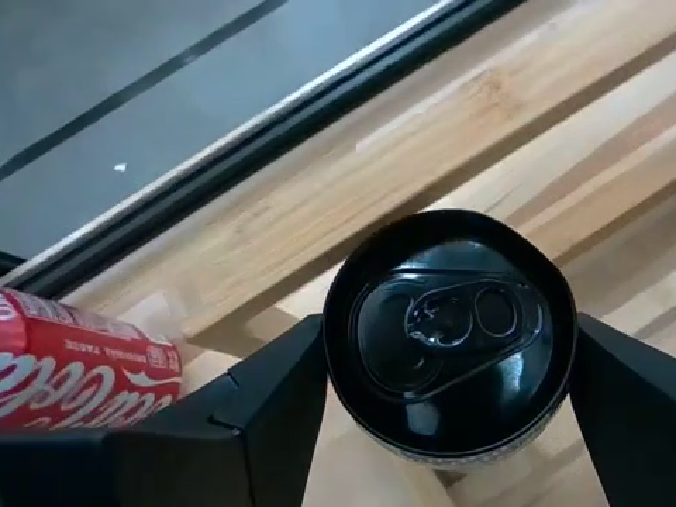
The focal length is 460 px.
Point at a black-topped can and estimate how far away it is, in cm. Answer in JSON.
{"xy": [449, 316], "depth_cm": 9.9}
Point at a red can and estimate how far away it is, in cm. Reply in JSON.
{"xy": [55, 366], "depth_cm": 18.5}
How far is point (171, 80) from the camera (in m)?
1.563
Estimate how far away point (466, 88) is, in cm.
11.3
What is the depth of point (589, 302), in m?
0.251
